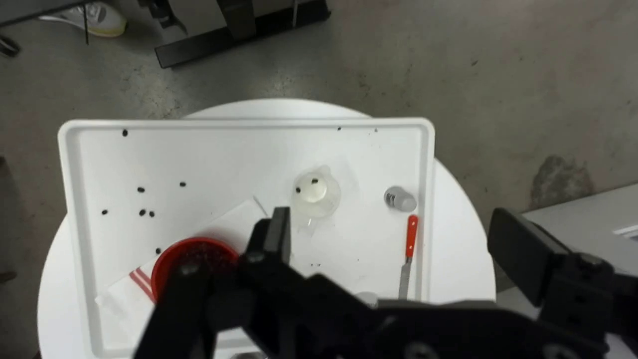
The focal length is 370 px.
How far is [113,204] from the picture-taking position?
64.3cm

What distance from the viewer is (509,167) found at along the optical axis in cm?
164.0

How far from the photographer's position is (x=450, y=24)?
151.1 cm

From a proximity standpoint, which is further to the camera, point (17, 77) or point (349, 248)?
point (17, 77)

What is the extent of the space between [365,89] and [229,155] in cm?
99.2

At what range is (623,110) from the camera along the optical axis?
5.440 ft

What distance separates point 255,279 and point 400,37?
1.562m

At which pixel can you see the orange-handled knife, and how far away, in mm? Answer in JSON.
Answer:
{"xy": [408, 259], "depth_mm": 726}

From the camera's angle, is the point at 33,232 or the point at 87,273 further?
the point at 33,232

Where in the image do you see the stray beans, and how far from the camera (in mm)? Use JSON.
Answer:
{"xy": [141, 190], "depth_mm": 648}

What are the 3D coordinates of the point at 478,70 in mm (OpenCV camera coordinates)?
(678, -463, 1554)

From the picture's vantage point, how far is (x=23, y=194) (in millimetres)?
1440

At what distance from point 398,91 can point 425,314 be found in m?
1.527

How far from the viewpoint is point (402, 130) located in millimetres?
686

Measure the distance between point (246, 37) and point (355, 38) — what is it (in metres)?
0.437

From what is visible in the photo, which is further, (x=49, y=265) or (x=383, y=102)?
(x=383, y=102)

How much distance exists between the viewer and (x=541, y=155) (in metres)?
1.648

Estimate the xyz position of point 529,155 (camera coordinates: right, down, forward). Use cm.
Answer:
(94.4, -10.6, 164.1)

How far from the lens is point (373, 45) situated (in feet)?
4.900
